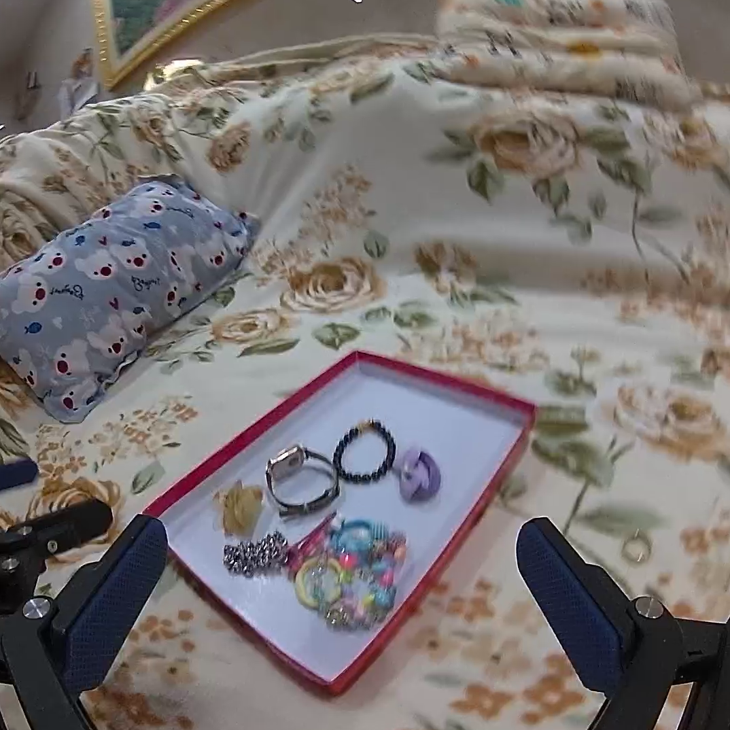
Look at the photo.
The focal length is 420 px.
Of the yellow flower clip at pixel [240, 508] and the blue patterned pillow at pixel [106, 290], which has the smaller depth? The yellow flower clip.
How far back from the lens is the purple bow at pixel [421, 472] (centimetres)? ~31.8 centimetres.
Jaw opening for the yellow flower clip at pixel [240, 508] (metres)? ~0.036 metres.
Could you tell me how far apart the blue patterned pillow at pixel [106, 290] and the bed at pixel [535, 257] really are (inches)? ~26.2 inches.
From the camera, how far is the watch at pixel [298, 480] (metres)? ~0.353 metres.
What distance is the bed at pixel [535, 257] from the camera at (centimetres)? ~53.4 centimetres.
